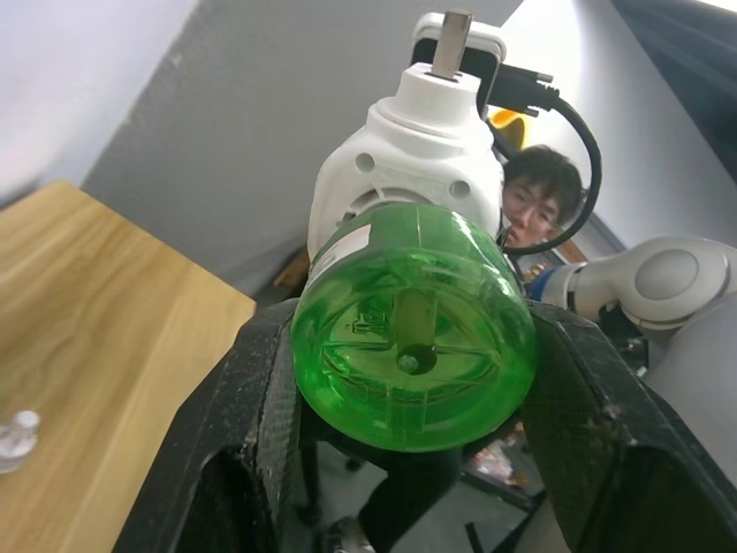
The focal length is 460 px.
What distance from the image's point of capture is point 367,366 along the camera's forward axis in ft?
0.29

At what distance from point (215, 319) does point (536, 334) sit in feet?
1.73

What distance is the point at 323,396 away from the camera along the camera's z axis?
0.09 metres

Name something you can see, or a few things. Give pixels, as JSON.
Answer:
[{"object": "person", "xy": [538, 199]}]

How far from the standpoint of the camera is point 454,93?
4.55 inches

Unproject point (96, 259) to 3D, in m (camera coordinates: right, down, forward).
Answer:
(-0.291, -0.015, 0.489)

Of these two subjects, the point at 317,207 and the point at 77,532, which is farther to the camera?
the point at 77,532

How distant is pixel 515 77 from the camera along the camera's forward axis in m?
0.20

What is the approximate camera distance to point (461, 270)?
76mm

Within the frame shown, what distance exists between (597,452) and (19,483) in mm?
352

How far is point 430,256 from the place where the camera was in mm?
77

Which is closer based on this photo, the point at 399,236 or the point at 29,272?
the point at 399,236

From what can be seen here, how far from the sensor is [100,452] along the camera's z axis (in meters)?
0.34

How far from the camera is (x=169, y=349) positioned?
0.47 metres

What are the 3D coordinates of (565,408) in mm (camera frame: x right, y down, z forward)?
(31, 21, 71)

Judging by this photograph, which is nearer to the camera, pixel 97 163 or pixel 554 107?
pixel 554 107

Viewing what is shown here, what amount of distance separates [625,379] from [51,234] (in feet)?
1.79

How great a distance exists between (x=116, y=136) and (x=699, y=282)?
2.539 feet
